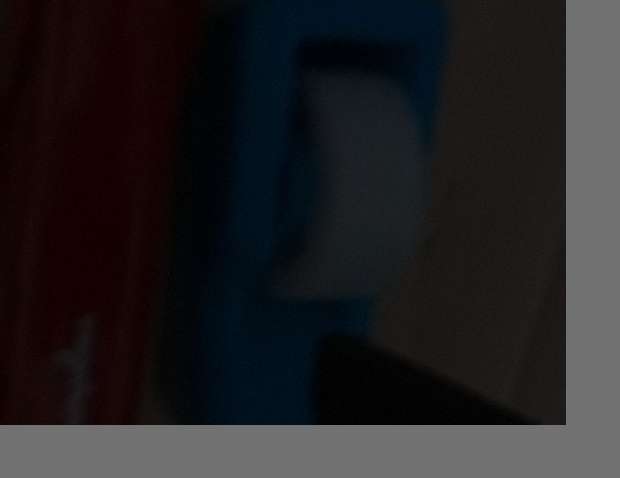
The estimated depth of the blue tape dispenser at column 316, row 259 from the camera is eighteen centimetres.
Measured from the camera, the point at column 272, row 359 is nineteen centimetres away.
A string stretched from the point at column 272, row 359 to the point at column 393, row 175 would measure five centimetres.
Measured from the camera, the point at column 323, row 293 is nineteen centimetres away.
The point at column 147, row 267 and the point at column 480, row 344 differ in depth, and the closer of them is the point at column 147, row 267.
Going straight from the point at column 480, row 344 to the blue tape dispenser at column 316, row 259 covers twelve centimetres.
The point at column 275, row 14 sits seventeen centimetres from the camera.
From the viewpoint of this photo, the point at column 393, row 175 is eighteen centimetres away.
